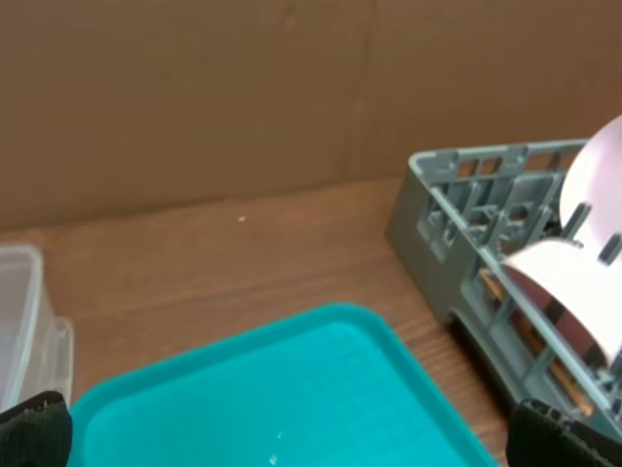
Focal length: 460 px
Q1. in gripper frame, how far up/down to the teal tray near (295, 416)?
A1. Go 22.4 cm down.

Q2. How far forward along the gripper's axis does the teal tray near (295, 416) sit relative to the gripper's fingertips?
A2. About 22.0 cm along the axis.

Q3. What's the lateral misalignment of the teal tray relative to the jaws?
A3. Roughly 0.3 cm right for the teal tray.

